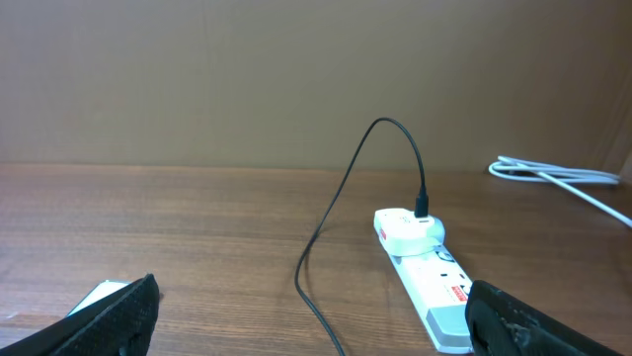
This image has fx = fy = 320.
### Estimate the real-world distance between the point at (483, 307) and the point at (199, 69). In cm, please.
59.9 cm

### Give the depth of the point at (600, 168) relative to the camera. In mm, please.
615 mm

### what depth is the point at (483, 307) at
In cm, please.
8.6 cm

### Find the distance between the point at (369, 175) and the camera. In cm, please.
61.5 cm

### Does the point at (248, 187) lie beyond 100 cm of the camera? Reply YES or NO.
NO

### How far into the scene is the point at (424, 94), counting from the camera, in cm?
57.5 cm

